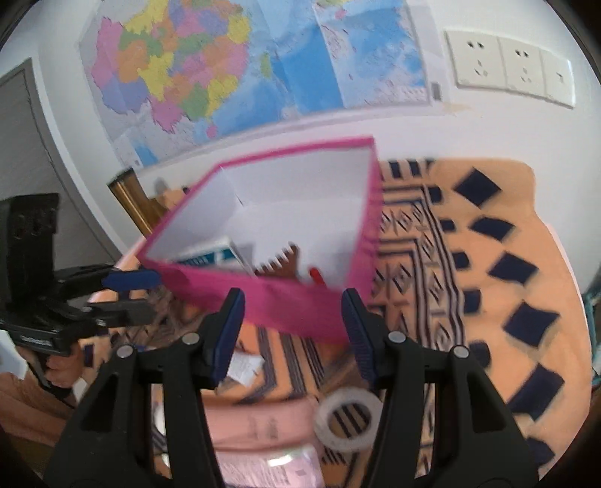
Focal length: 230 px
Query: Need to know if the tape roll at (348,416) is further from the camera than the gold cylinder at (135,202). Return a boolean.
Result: False
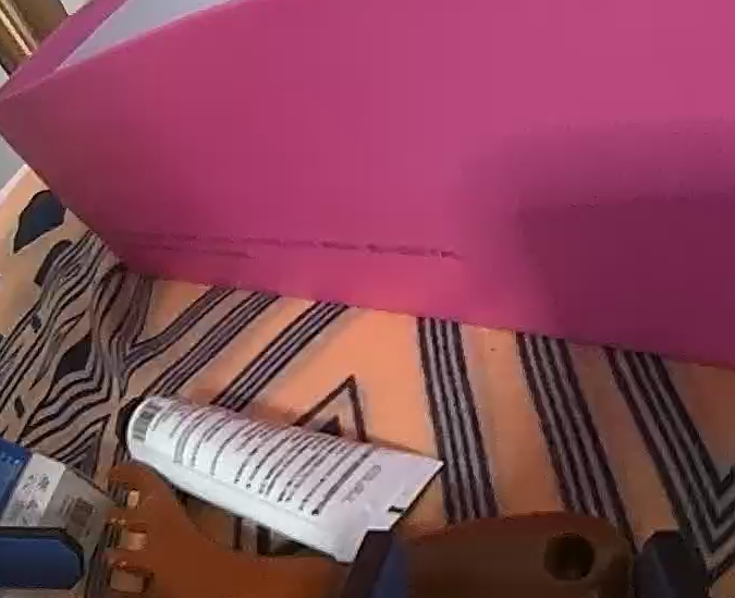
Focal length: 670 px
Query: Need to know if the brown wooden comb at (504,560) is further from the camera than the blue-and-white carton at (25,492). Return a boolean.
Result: False
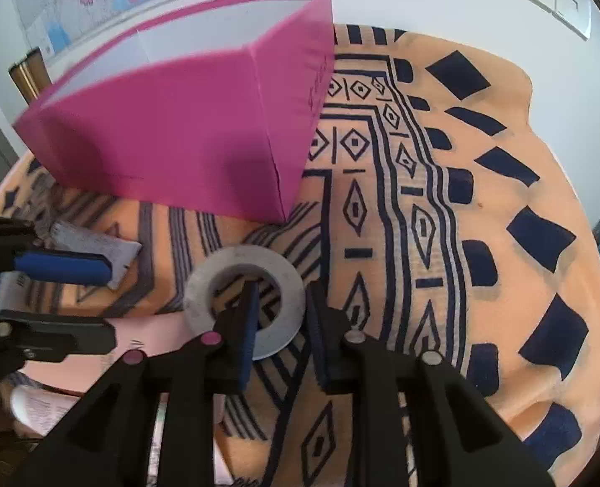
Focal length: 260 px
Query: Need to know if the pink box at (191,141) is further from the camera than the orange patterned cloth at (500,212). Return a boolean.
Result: False
